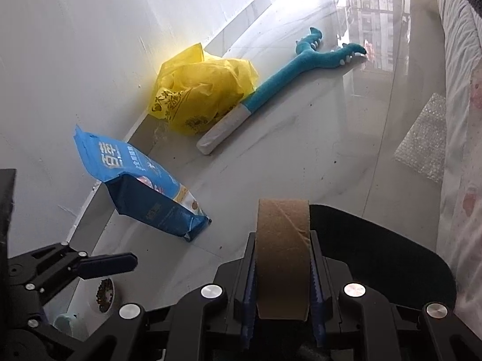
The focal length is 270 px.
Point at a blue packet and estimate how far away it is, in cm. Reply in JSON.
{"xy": [144, 192], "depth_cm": 46.4}
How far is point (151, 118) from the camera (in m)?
0.795
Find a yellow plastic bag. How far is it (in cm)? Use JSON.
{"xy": [198, 86], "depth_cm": 72.3}
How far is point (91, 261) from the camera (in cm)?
16.8
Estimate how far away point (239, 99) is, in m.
0.789
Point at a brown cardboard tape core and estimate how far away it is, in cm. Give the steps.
Location: (282, 250)
Opposite edges: (255, 259), (310, 260)
Size in the image = √((310 − 255)² + (260 − 259)²) = 55 px
Real size ≈ 2.0 cm
Distance from the camera = focal length × real size / size in the image = 270 × 2.0 / 55 = 9.8 cm
